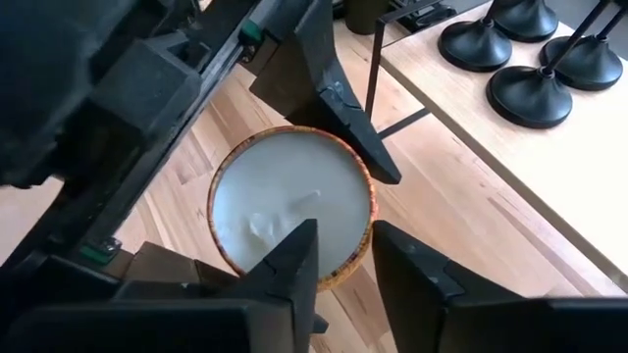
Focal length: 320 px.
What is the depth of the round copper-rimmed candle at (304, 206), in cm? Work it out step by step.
Actual size: about 6.3 cm
Opposite edges: (210, 187), (373, 221)
Apparent size = sqrt((373 - 210)^2 + (221 - 187)^2) = 167 px
Distance = focal length * actual size / apparent size = 320 * 6.3 / 167 = 12.1 cm
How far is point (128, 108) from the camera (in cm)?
7.3
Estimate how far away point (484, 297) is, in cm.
5.7
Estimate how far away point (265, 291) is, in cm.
5.9
